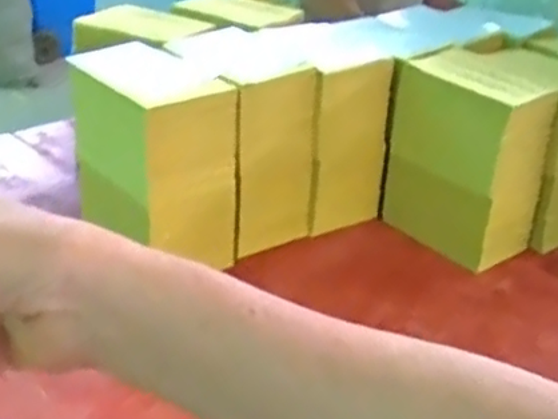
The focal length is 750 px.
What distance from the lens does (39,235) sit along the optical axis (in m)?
0.300

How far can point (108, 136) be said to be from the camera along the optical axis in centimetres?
81.3

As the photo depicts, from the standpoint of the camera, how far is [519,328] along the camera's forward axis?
79.0 cm

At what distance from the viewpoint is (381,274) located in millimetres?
845

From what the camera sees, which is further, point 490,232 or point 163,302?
point 490,232

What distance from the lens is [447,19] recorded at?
129.9 centimetres

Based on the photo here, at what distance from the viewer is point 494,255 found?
38.49 inches

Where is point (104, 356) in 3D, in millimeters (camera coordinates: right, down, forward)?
(-73, 62, 312)

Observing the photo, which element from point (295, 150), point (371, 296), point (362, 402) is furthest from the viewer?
point (295, 150)

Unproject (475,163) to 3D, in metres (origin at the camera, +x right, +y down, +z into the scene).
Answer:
(0.235, -0.055, 0.912)

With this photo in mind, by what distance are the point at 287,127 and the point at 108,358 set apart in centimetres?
61.3

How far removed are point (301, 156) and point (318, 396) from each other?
0.643 m

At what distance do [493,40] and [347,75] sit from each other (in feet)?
0.849

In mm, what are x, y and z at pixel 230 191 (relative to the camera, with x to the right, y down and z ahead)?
(-56, -21, 860)

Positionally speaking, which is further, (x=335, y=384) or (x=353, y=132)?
(x=353, y=132)

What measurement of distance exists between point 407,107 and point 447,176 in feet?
0.327

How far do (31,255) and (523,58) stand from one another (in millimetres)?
948

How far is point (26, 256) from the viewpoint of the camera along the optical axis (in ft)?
0.972

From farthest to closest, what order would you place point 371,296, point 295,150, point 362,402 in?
1. point 295,150
2. point 371,296
3. point 362,402

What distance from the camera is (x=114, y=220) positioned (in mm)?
860

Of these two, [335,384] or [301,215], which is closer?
[335,384]

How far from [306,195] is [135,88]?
10.85 inches

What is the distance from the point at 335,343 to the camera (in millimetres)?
299
